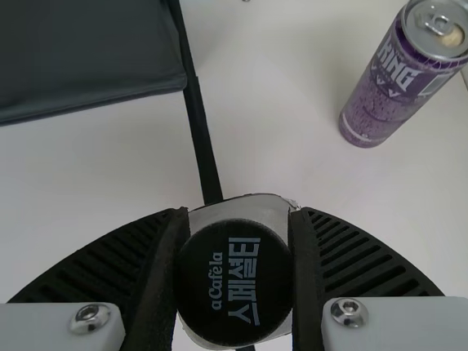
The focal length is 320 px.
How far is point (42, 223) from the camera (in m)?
0.319
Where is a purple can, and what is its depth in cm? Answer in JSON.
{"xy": [434, 36], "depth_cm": 20.5}
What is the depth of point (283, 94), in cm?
36.0
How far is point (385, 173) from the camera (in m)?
0.343
